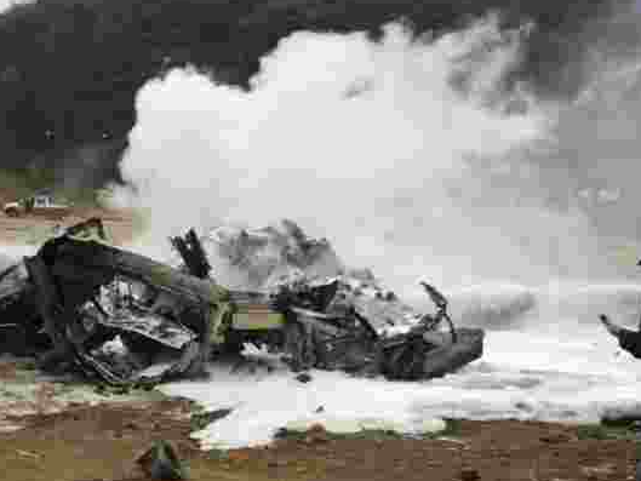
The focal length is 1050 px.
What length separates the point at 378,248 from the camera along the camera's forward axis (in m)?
16.9

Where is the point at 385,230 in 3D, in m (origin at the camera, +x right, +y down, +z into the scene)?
(1.07, -0.16, 17.36)

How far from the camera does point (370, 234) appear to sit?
17.1 metres

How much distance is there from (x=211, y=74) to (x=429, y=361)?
142 ft

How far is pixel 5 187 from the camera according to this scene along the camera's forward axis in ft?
175

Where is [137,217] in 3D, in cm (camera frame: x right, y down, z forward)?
(-360, -45, 2058)

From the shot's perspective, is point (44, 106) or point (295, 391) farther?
point (44, 106)

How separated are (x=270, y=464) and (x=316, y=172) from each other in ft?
32.4

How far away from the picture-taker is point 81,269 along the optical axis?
34.4 ft

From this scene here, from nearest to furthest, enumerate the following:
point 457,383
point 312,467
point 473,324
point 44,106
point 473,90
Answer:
1. point 312,467
2. point 457,383
3. point 473,324
4. point 473,90
5. point 44,106

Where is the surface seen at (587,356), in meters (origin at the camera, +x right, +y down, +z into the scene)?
(2.89, 1.26, 11.47)

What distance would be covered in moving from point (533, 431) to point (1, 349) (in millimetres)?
6124

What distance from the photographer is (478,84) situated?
70.7 feet

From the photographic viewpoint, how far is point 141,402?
30.1ft

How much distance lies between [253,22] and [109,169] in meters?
10.5

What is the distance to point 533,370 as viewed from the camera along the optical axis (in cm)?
1063

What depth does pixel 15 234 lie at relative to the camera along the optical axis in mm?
36102

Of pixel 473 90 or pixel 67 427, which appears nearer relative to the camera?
pixel 67 427

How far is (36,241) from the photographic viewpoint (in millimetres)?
33175

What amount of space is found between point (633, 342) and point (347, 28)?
154 feet

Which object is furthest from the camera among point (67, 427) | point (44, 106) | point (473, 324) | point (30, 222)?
point (44, 106)

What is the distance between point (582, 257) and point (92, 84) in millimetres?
41505

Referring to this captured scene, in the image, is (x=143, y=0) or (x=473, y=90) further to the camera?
(x=143, y=0)
